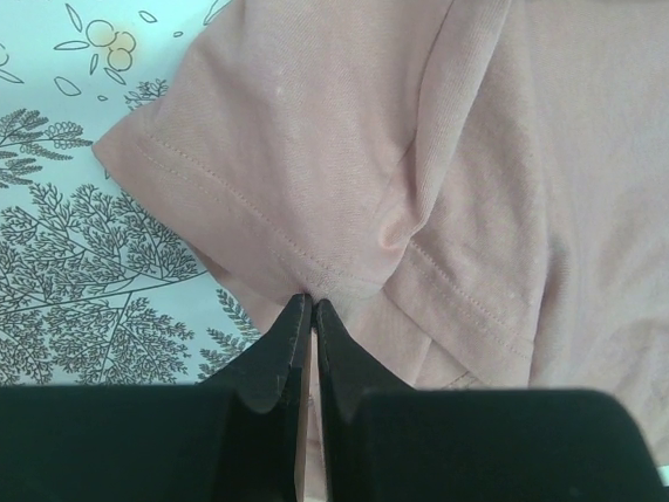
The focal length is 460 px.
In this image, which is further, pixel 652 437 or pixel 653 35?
pixel 652 437

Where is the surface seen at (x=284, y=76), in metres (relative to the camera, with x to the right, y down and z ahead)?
(-0.015, -0.052, 0.136)

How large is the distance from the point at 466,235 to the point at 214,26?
0.117 m

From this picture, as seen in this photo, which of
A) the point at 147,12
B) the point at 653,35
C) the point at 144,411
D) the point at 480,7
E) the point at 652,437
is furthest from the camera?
the point at 652,437

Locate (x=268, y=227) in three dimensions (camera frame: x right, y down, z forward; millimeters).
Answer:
(-21, -8, 149)

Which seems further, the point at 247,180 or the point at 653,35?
the point at 653,35

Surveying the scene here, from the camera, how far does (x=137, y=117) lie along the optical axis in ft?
0.518

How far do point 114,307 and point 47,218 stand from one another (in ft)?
0.151

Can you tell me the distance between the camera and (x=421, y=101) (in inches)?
5.64

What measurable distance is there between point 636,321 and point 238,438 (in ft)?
0.825

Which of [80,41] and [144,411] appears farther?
[80,41]

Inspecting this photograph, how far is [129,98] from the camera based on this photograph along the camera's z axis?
0.539 ft

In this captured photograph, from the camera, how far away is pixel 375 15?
14.2 centimetres

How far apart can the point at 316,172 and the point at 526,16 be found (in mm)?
102

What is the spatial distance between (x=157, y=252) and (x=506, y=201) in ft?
0.459

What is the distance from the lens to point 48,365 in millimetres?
203

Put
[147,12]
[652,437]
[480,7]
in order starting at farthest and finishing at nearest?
[652,437], [147,12], [480,7]

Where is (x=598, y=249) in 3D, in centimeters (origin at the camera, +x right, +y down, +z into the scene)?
(11.8, -0.1, 21.0)

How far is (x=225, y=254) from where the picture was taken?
6.28 inches

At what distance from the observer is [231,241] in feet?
0.512

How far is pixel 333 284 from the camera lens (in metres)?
0.150

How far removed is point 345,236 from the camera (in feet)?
0.486

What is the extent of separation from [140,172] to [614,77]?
0.188 metres
